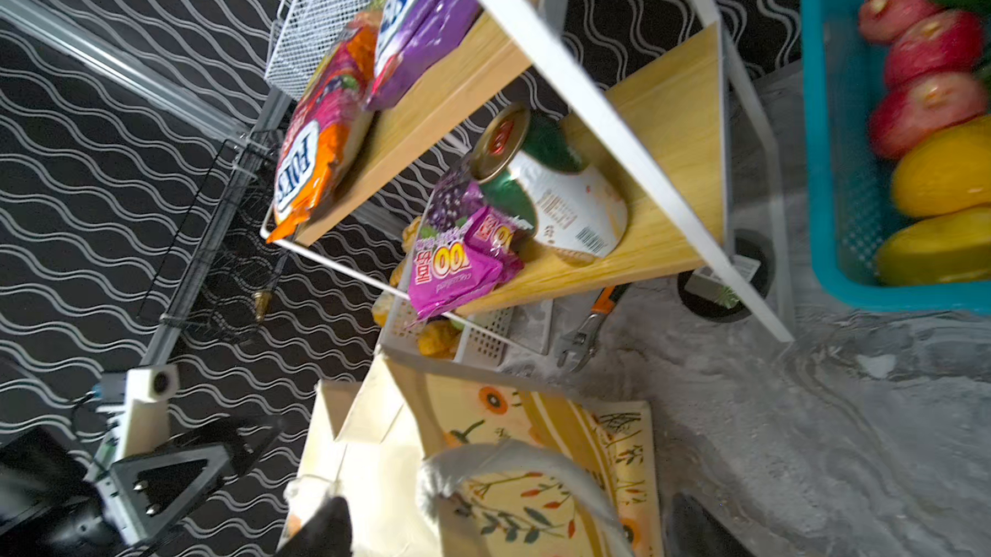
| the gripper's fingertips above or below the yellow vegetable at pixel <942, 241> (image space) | below |
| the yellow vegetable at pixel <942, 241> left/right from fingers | 278 mm right |
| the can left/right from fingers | 18 mm right |
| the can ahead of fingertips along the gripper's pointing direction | 171 mm |
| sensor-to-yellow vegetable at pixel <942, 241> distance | 234 mm |
